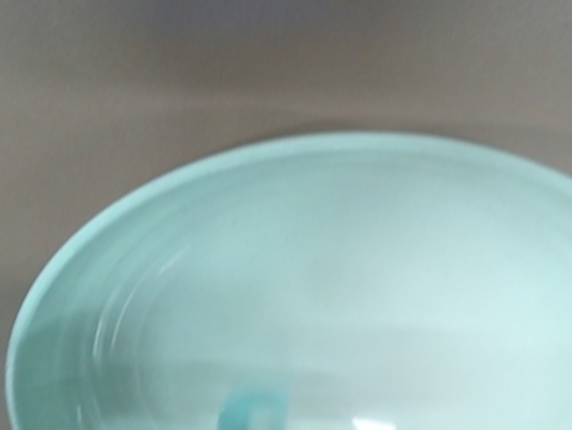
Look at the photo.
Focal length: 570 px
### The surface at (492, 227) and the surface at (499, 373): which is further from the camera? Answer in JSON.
{"value": "surface at (499, 373)"}

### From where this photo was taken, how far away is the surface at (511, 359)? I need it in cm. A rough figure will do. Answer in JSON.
{"value_cm": 16}

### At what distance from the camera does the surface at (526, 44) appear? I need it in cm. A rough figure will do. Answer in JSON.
{"value_cm": 13}

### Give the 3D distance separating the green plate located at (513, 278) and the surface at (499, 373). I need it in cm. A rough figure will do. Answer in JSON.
{"value_cm": 3}

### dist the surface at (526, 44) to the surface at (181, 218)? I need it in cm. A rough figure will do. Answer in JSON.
{"value_cm": 9}

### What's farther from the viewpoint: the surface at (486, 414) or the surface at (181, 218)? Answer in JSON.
{"value": "surface at (486, 414)"}

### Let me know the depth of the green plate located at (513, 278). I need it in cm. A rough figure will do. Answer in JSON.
{"value_cm": 15}

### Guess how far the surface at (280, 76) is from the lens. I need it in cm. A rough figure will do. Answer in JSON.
{"value_cm": 13}

